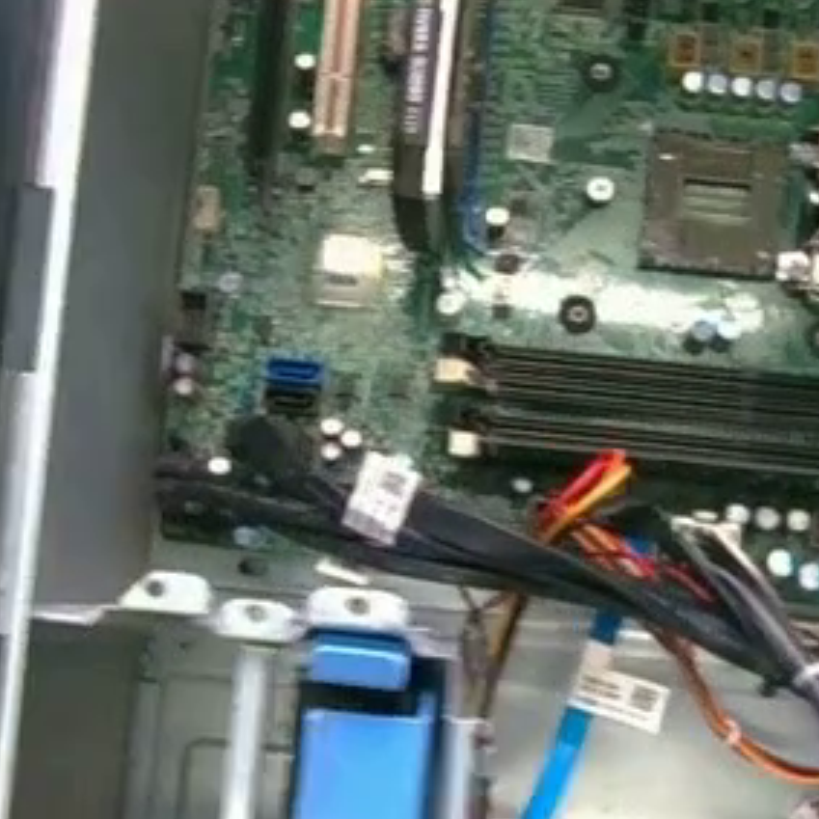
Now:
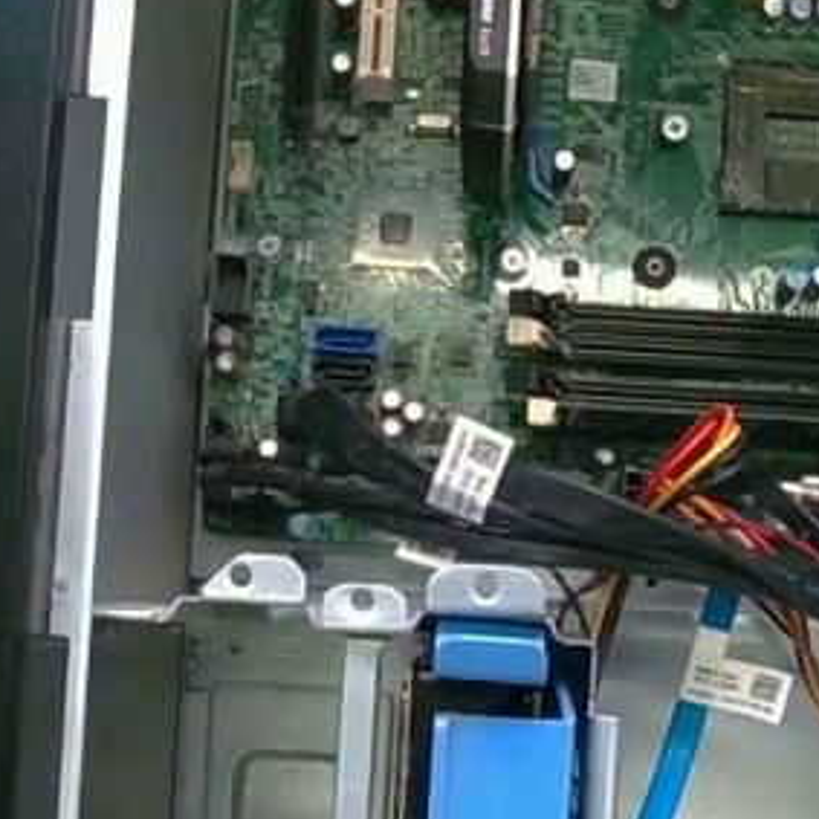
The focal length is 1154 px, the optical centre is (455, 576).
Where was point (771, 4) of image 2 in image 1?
[690, 80]
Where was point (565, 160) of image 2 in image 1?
[498, 215]
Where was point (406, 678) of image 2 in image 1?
[293, 680]
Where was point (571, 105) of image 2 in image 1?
[508, 164]
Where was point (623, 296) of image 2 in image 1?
[547, 340]
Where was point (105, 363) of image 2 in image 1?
[47, 407]
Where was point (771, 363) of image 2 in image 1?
[676, 406]
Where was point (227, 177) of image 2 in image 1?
[194, 219]
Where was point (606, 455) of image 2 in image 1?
[523, 484]
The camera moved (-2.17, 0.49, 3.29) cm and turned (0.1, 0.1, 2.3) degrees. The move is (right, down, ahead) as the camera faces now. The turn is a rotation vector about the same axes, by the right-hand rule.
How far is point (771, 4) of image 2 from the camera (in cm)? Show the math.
Same point in image 1: (690, 80)
Lens distortion: small
Corrected for the turn = (690, 80) rotated by (-0.1, -0.1, -2.3) degrees = (668, 74)
Shift in x = 668 - 771 = -103 px
Pixels from centre = 668 - 455 = 213 px
Depth = (focal length * move right - pixels from centre * move ahead) / shift = (1154 * (-2.17) - 213 * 3.29) / (-103) = (-2504.18 - 700.77) / (-103) = -3204.95 / (-103) = 31.1 cm
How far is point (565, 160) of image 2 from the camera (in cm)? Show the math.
Same point in image 1: (498, 215)
Lens distortion: small
Corrected for the turn = (498, 215) rotated by (-0.1, -0.1, -2.3) degrees = (481, 216)
Shift in x = 481 - 565 = -84 px
Pixels from centre = 481 - 455 = 26 px
Depth = (focal length * move right - pixels from centre * move ahead) / shift = (1154 * (-2.17) - 26 * 3.29) / (-84) = (-2504.18 - 85.54) / (-84) = -2589.72 / (-84) = 30.8 cm
